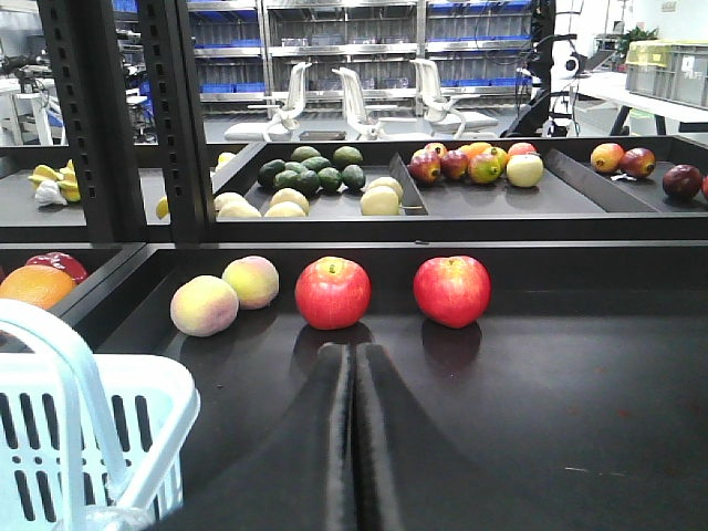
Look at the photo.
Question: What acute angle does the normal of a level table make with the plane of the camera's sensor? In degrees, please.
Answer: 24

